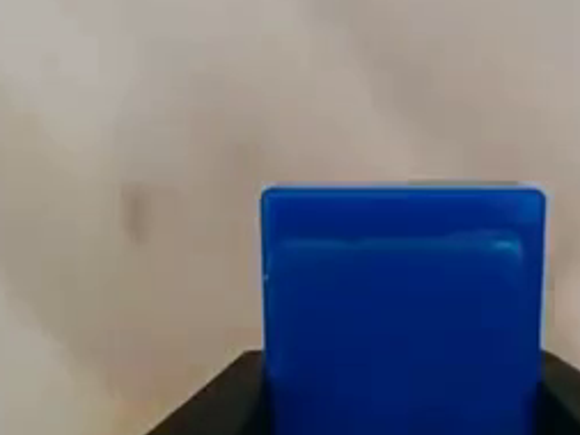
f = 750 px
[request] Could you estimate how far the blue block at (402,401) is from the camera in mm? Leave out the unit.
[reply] 89
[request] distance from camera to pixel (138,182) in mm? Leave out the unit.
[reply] 256
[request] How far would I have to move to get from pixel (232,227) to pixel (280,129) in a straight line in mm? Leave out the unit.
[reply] 38
